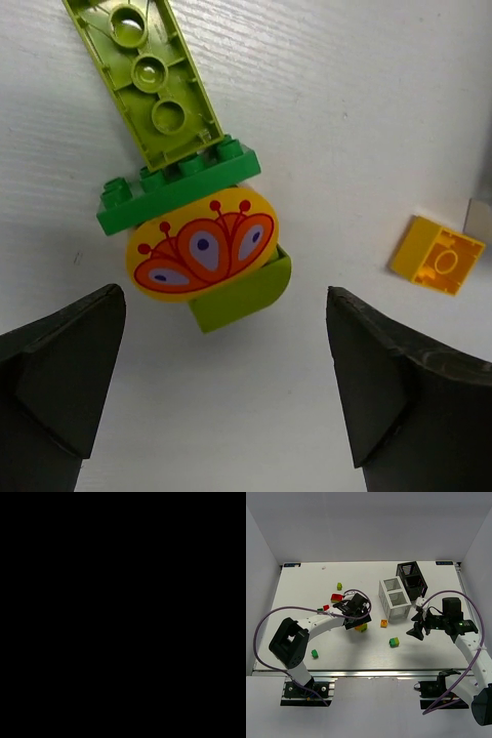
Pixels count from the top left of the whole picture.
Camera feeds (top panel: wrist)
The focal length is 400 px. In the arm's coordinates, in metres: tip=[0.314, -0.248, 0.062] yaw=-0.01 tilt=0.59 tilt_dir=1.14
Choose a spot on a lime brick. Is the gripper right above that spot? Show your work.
Lime brick: at (246, 293)
Where the gripper would land: (214, 275)
Error right in the image ≈ 0.013 m
Error up in the image ≈ -0.010 m
Image right, in the arm's axes = (cos(yaw), sin(yaw)) = (cos(-0.01), sin(-0.01)) = (1.000, -0.010)
Image up, in the arm's axes = (-sin(yaw), cos(yaw)) = (0.010, 1.000)
Move = error right × image right + error up × image up = 0.013 × (1.000, -0.010) + (-0.010) × (0.010, 1.000) = (0.013, -0.010) m
New position = tip + move = (0.314, -0.248) + (0.013, -0.010) = (0.327, -0.258) m
Length of the move = √(0.013² + (-0.010)²) = 0.016 m
Lined up (within 0.02 m)? 0.016 < 0.02, so yes
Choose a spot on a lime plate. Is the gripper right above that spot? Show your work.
Lime plate: at (146, 83)
Where the gripper would land: (214, 275)
Error right in the image ≈ -0.022 m
Error up in the image ≈ 0.074 m
Image right, in the arm's axes = (cos(yaw), sin(yaw)) = (cos(-0.01), sin(-0.01)) = (1.000, -0.010)
Image up, in the arm's axes = (-sin(yaw), cos(yaw)) = (0.010, 1.000)
Move = error right × image right + error up × image up = -0.022 × (1.000, -0.010) + 0.074 × (0.010, 1.000) = (-0.021, 0.074) m
New position = tip + move = (0.314, -0.248) + (-0.021, 0.074) = (0.293, -0.174) m
Length of the move = √((-0.021)² + 0.074²) = 0.077 m
Lined up (within 0.02 m)? 0.077 ≥ 0.02, so no
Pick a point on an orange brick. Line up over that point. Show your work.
Orange brick: at (438, 257)
Where the gripper would land: (214, 275)
Error right in the image ≈ 0.116 m
Error up in the image ≈ -0.007 m, after correcting for the viewing angle (in raw pixels, the point is above the landing spot)
Image right, in the arm's axes = (cos(yaw), sin(yaw)) = (cos(-0.01), sin(-0.01)) = (1.000, -0.010)
Image up, in the arm's axes = (-sin(yaw), cos(yaw)) = (0.010, 1.000)
Move = error right × image right + error up × image up = 0.116 × (1.000, -0.010) + (-0.007) × (0.010, 1.000) = (0.116, -0.008) m
New position = tip + move = (0.314, -0.248) + (0.116, -0.008) = (0.430, -0.256) m
Length of the move = √(0.116² + (-0.008)²) = 0.116 m
Already lined up (within 0.02 m)? 0.116 ≥ 0.02, so no
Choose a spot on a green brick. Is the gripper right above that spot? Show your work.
Green brick: at (179, 190)
Where the gripper would land: (214, 275)
Error right in the image ≈ -0.012 m
Error up in the image ≈ 0.036 m
Image right, in the arm's axes = (cos(yaw), sin(yaw)) = (cos(-0.01), sin(-0.01)) = (1.000, -0.010)
Image up, in the arm's axes = (-sin(yaw), cos(yaw)) = (0.010, 1.000)
Move = error right × image right + error up × image up = -0.012 × (1.000, -0.010) + 0.036 × (0.010, 1.000) = (-0.012, 0.036) m
New position = tip + move = (0.314, -0.248) + (-0.012, 0.036) = (0.302, -0.212) m
Length of the move = √((-0.012)² + 0.036²) = 0.038 m
Lined up (within 0.02 m)? 0.038 ≥ 0.02, so no
